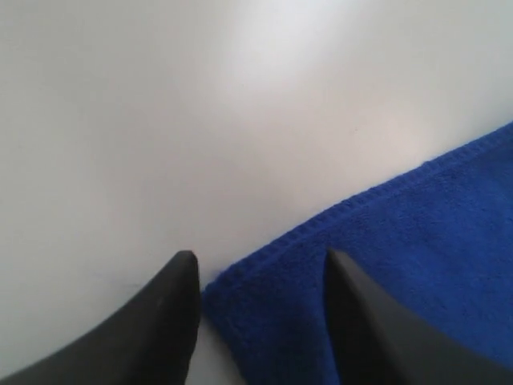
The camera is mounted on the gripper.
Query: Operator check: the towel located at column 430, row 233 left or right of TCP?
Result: It's right for the towel located at column 430, row 233.
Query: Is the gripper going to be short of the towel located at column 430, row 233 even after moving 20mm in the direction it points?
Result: Yes.
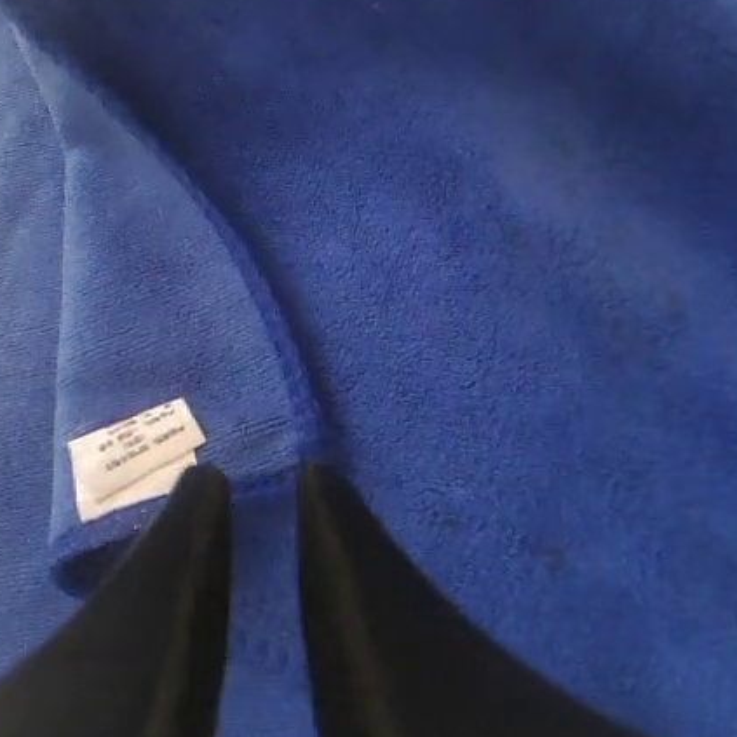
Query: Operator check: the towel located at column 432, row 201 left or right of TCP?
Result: It's right for the towel located at column 432, row 201.
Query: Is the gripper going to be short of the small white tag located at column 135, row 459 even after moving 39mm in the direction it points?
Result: Yes.
